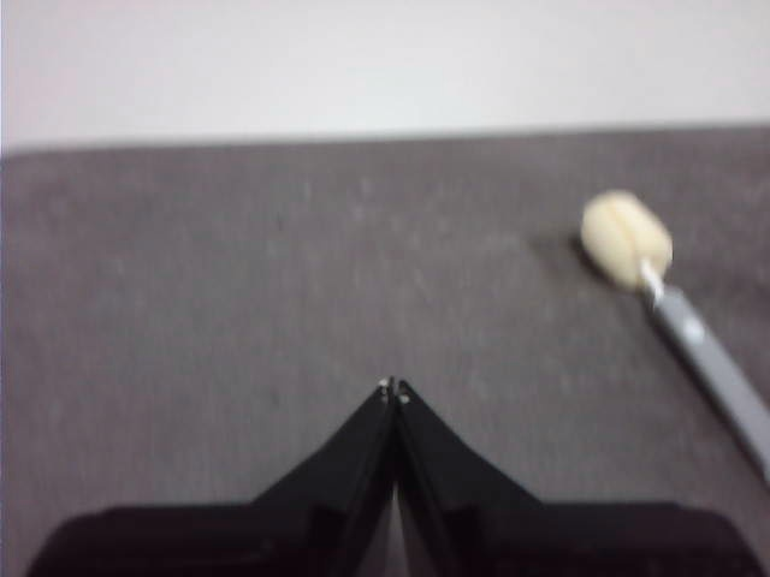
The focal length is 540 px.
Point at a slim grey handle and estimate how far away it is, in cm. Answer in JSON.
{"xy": [723, 378], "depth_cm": 30.5}
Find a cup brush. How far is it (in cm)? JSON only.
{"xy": [623, 237], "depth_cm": 40.2}
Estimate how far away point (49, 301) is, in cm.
38.5
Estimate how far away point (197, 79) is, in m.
0.68
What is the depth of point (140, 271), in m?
0.42
